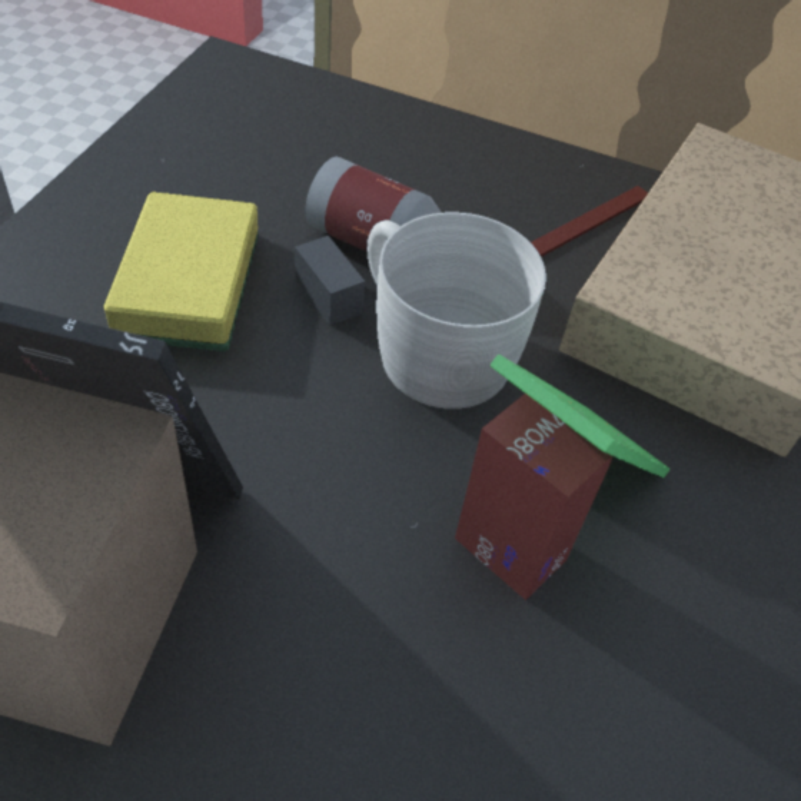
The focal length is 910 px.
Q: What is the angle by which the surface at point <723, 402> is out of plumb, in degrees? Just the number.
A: 0
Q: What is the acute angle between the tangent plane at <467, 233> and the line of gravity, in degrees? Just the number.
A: 1
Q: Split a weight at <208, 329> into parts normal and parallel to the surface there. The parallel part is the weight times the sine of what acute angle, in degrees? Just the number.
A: 89
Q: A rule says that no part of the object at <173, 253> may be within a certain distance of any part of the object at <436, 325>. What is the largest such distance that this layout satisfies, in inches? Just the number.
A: 3.0
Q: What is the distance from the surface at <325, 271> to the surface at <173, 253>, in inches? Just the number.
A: 3.6
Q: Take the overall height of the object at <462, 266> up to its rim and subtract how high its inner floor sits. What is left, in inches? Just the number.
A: 2.7
